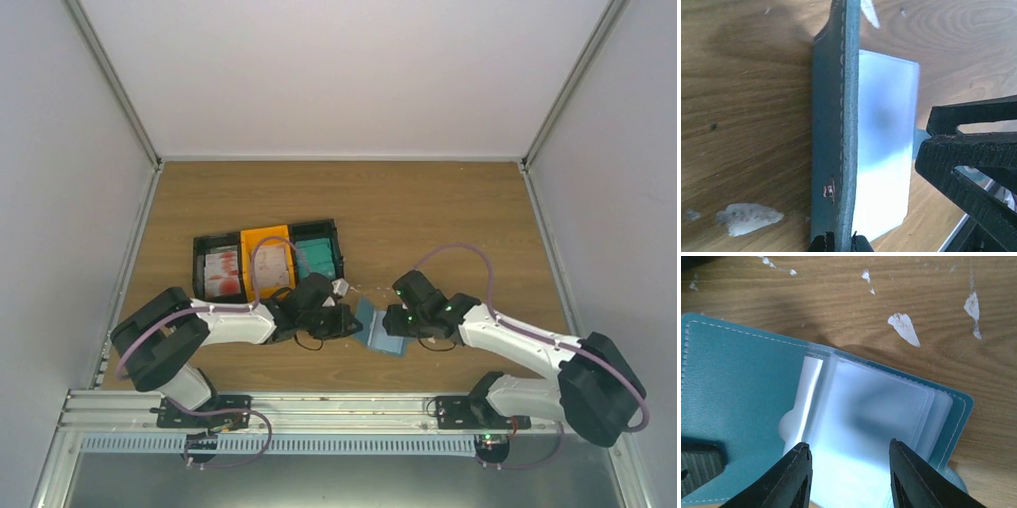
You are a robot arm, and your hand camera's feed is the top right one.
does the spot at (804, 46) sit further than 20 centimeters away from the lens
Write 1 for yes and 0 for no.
0
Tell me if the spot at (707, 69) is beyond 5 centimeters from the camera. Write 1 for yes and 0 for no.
1
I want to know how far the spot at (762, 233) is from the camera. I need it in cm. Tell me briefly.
Looks like 12.3 centimeters.
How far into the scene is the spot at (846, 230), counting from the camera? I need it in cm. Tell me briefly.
Estimated at 8.2 centimeters.
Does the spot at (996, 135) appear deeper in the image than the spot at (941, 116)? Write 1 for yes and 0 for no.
0
